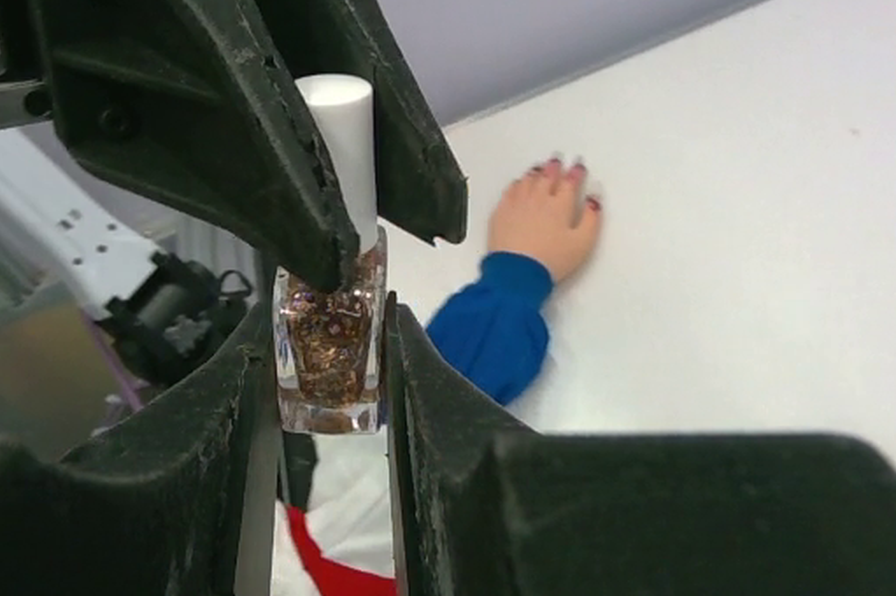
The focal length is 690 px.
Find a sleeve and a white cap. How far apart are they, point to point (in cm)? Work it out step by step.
Sleeve: pixel (488, 332), depth ≈ 47.3 cm
White cap: pixel (339, 100), depth ≈ 11.1 cm
Difference across the image ≈ 12.8 cm
Depth difference = 47.3 − 11.1 = 36.2 cm
Straight-line distance = √(difference across the image² + depth difference²) = √(12.8² + 36.2²) = 38.4 cm
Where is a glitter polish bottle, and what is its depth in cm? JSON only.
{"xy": [328, 332], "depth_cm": 12.4}
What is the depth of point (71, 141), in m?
0.142
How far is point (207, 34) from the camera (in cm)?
10.5
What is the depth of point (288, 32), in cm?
12.9
